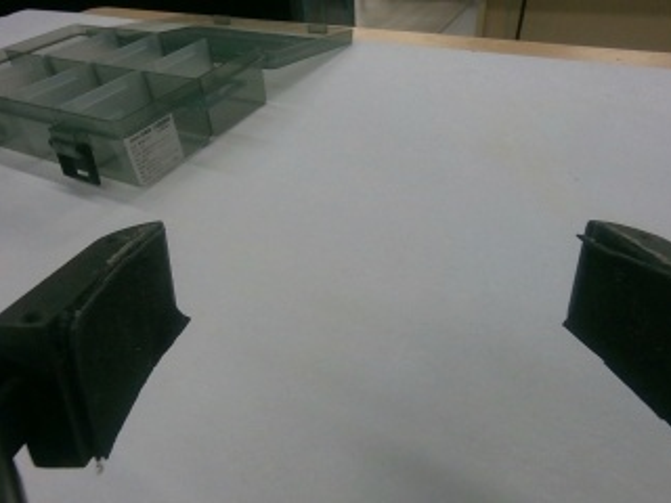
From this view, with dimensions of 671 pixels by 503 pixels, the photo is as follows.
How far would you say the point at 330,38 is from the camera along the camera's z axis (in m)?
0.41

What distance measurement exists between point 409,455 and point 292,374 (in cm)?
5.0

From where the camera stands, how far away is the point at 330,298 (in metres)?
0.19

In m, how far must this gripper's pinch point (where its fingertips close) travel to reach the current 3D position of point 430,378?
0.06

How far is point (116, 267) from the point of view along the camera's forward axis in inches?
2.81

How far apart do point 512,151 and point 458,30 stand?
2806mm

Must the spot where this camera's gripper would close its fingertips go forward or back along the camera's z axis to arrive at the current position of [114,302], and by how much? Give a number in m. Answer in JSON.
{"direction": "back", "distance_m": 0.043}

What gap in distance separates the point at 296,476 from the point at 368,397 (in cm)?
3.5

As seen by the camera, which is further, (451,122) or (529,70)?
(529,70)

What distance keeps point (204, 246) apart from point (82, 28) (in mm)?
281

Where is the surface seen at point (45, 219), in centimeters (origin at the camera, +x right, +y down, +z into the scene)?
(-16.0, -1.8, 25.0)

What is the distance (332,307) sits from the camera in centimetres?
18.7

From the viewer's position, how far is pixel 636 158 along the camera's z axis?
0.25m

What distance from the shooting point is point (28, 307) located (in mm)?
62

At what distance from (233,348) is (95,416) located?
0.11 metres

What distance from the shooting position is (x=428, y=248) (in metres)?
0.21

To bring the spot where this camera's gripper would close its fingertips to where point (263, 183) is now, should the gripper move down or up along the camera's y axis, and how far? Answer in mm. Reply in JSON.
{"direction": "up", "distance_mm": 48}

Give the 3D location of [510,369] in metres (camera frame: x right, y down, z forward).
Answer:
(0.061, 0.042, 0.159)

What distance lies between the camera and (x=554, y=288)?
0.19m

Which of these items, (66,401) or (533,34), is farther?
(533,34)

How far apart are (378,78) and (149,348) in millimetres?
329

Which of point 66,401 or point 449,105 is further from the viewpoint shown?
point 449,105

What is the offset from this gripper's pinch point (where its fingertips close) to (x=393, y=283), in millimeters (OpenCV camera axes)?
(15, 5, 82)

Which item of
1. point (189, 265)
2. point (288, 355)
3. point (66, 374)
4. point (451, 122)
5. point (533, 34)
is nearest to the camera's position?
point (66, 374)

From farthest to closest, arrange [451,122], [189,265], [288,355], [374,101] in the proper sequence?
[374,101]
[451,122]
[189,265]
[288,355]

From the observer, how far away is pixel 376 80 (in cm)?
36.1

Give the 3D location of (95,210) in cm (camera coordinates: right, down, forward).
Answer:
(-13.3, -2.3, 25.2)
